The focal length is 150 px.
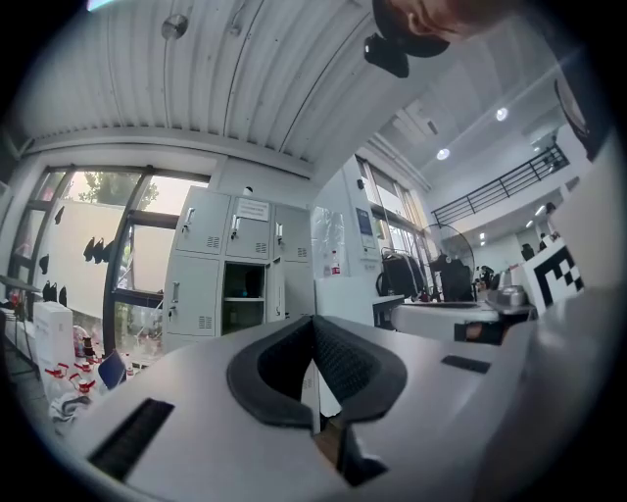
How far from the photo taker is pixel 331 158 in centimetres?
157.7

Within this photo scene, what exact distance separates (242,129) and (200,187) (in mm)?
1058

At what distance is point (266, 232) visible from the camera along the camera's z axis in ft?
3.119

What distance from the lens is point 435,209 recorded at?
5019 mm

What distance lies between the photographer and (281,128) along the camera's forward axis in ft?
4.531

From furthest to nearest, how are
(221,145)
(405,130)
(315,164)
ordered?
(405,130) > (315,164) > (221,145)

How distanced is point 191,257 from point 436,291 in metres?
3.141

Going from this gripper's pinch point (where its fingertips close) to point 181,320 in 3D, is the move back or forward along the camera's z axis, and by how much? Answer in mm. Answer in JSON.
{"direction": "forward", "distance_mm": 449}

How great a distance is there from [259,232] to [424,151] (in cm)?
598.2

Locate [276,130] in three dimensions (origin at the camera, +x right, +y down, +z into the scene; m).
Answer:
(-0.410, -1.344, 1.397)

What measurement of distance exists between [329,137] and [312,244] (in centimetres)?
139.6

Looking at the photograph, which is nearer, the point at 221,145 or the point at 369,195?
the point at 221,145

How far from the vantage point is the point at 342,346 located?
74 mm

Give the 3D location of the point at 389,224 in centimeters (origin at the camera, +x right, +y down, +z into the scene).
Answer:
(186.8, -60.6, 334.6)

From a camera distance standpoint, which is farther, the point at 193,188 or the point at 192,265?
the point at 193,188

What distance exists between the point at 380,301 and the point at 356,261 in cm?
69.0

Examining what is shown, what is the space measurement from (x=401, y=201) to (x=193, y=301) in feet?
18.262

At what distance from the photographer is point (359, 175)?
2714 mm

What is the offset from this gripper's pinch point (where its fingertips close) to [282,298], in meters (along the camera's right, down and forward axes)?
(-0.144, 0.172, 0.531)

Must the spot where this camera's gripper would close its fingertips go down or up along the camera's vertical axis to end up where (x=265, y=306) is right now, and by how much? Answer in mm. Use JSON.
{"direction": "down", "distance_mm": 283}

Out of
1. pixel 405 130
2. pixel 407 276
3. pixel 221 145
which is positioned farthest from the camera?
pixel 405 130

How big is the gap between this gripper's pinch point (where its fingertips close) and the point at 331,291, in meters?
0.922

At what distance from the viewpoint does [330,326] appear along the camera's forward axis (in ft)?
0.299

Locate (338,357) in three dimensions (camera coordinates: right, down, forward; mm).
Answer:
(15, 65, 76)

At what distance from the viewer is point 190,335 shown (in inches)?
21.90

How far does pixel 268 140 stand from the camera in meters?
1.511
